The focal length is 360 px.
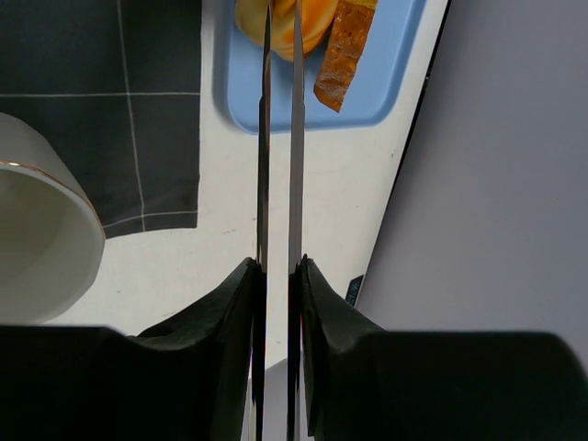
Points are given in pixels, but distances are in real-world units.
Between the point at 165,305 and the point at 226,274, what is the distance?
6.9 cm

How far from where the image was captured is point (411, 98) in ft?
1.46

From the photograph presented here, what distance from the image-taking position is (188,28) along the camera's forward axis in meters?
0.24

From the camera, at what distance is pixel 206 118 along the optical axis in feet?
0.94

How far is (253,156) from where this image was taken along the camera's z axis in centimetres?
33.4

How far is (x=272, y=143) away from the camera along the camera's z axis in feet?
1.12

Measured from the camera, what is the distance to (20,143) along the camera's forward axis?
15.3cm

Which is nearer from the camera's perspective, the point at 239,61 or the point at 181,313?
the point at 181,313

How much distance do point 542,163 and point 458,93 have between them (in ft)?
0.44

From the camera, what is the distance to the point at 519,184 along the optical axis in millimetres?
405

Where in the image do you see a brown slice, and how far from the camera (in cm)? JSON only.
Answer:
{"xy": [344, 55], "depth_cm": 25.9}

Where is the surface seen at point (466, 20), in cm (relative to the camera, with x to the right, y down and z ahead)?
(20.3, -24.2, 42.0)

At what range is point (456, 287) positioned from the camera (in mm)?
487

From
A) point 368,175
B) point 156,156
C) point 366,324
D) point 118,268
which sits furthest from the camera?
point 368,175

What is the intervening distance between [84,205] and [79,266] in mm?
34

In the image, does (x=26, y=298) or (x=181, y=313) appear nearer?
(x=181, y=313)

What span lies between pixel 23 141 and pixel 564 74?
1.472 feet

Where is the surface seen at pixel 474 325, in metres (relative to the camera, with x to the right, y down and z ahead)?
(0.238, 0.132, 0.472)
